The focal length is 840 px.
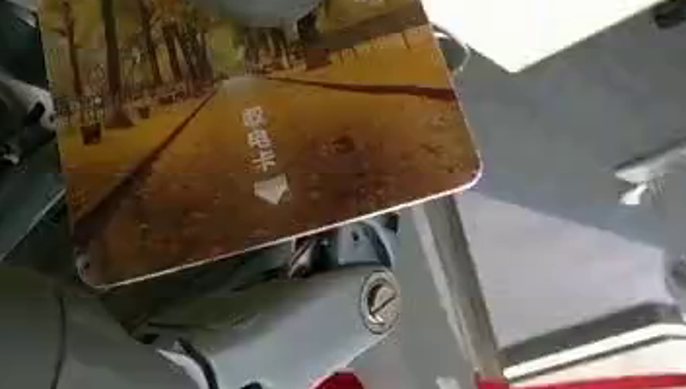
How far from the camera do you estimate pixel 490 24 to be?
0.508m

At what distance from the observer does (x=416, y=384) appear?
129.2 cm

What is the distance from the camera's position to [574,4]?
508 mm

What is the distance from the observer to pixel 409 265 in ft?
4.726
